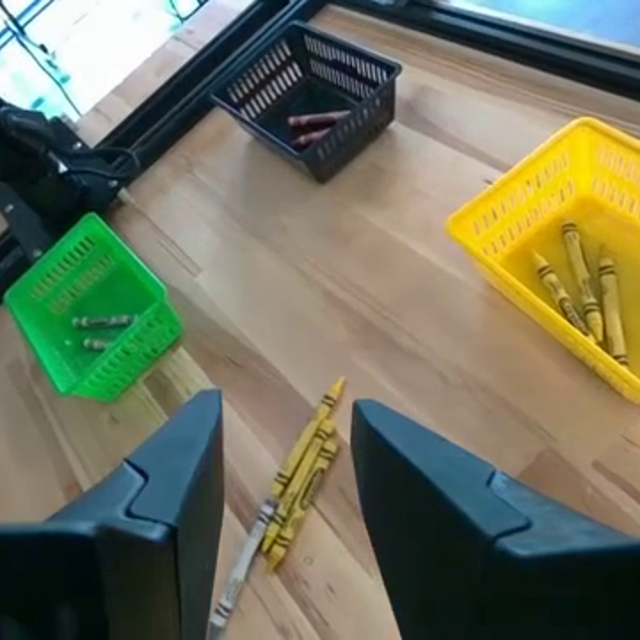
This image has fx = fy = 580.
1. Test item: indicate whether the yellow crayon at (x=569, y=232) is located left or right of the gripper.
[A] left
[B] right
B
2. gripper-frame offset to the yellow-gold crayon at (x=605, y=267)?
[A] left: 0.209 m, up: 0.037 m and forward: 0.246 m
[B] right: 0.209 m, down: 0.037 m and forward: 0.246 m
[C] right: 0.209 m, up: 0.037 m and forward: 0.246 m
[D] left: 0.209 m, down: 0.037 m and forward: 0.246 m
B
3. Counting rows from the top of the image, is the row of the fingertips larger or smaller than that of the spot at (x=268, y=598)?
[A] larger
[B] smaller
B
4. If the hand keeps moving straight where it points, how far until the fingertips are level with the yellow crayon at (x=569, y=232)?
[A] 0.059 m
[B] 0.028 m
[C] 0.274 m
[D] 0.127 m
C
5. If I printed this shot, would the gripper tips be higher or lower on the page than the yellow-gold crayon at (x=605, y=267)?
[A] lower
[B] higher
A
